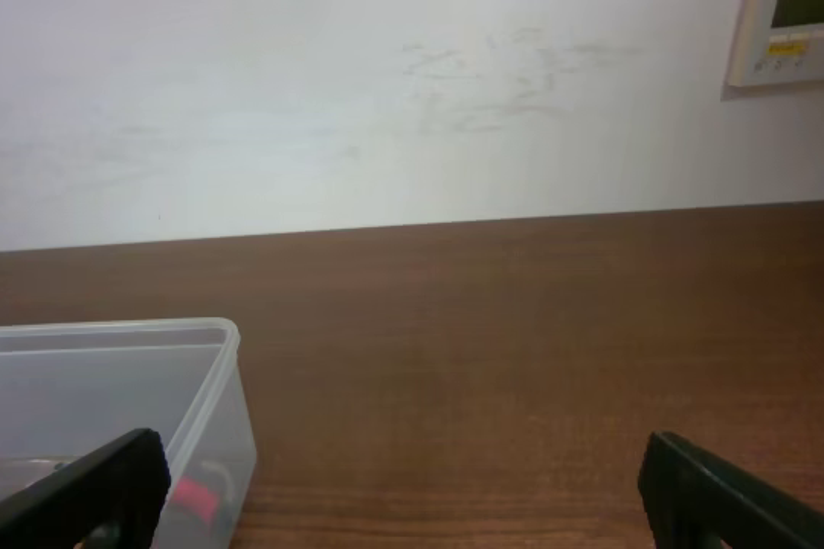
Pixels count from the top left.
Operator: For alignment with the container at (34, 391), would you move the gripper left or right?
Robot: left
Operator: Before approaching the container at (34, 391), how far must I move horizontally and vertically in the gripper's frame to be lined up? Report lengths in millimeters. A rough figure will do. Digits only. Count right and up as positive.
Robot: (-231, -125)
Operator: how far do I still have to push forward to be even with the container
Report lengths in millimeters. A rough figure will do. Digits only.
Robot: 177
